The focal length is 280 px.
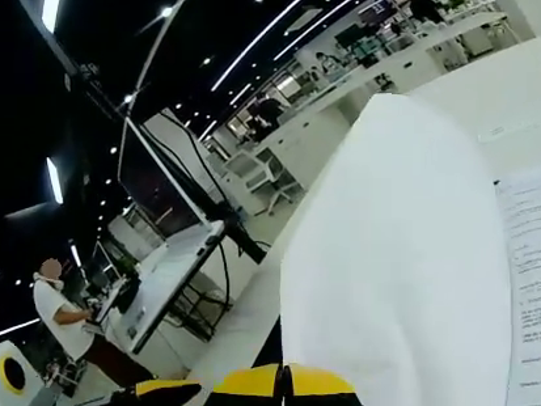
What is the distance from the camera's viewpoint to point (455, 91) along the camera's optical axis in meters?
0.567

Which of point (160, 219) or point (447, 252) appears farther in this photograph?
point (160, 219)

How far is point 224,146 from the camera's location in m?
5.109

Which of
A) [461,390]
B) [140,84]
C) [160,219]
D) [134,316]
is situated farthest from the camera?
[140,84]

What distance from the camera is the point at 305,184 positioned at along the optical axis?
9.296ft

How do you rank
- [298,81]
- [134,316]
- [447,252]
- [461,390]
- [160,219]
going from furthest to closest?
[298,81] → [160,219] → [134,316] → [447,252] → [461,390]

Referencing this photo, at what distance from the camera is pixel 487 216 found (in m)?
0.218

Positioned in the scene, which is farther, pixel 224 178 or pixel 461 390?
pixel 224 178

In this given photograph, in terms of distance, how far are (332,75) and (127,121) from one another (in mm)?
5687

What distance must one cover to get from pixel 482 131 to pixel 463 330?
0.356m

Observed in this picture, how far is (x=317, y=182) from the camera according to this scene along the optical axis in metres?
0.725

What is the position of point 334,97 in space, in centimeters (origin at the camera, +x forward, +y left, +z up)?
(249.5, -60.3, 103.5)

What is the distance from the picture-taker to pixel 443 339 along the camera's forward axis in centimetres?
16.3

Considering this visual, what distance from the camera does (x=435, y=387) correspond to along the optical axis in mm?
136

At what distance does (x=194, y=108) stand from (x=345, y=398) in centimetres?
552.7

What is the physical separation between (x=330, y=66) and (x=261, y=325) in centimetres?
587.8

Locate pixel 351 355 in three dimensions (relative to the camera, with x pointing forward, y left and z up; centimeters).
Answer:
(21.9, -7.6, -13.8)

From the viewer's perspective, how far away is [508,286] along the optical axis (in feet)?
0.487

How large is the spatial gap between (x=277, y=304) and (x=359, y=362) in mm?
203

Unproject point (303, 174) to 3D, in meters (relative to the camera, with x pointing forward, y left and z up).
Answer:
(2.800, -0.330, 0.290)

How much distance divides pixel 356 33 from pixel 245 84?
2427 mm

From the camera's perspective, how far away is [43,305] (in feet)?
4.804

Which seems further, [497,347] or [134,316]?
[134,316]
